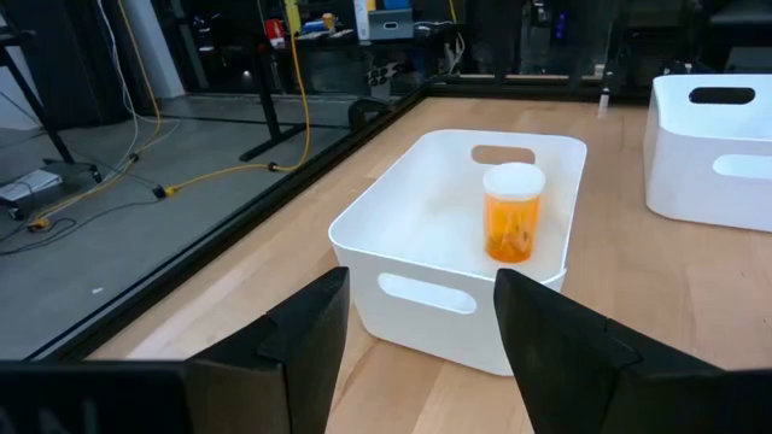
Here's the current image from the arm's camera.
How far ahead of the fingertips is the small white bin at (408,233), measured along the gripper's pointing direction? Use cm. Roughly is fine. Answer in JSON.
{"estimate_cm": 23}

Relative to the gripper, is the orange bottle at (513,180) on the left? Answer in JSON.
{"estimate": false}

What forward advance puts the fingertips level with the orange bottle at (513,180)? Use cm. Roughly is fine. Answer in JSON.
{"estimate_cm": 19}

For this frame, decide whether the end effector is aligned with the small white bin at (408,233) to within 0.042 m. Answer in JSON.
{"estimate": false}

